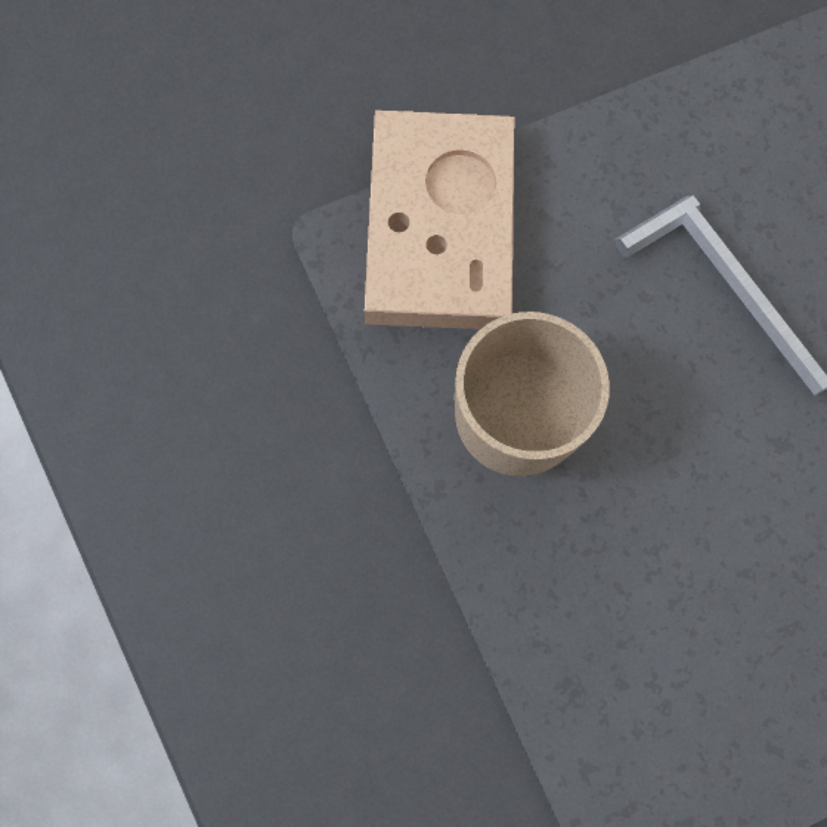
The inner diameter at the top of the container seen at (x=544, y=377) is 4 centimeters.
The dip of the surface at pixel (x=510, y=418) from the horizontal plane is 0 degrees.
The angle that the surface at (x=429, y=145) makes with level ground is 0 degrees.
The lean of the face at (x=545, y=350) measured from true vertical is 4 degrees.
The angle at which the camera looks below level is 75 degrees.
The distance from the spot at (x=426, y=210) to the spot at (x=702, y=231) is 10 centimeters.
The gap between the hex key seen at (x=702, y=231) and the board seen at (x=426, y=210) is 4 centimeters.
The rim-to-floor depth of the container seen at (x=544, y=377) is 3 centimeters.
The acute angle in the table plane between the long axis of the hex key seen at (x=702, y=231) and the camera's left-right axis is 57 degrees.
